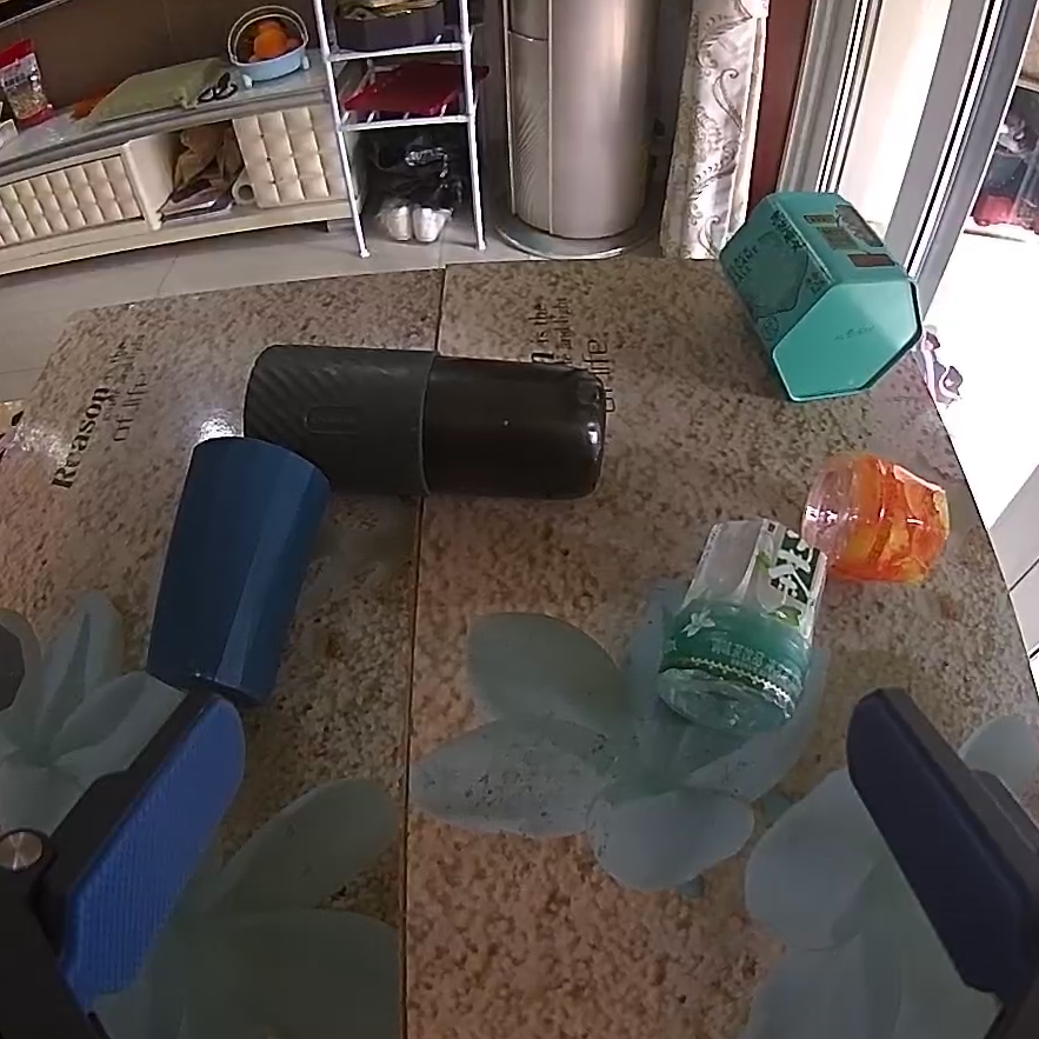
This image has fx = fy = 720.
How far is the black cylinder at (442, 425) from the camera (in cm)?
35.4
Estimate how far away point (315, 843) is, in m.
0.283
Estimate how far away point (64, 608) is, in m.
0.348
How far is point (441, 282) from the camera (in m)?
0.500
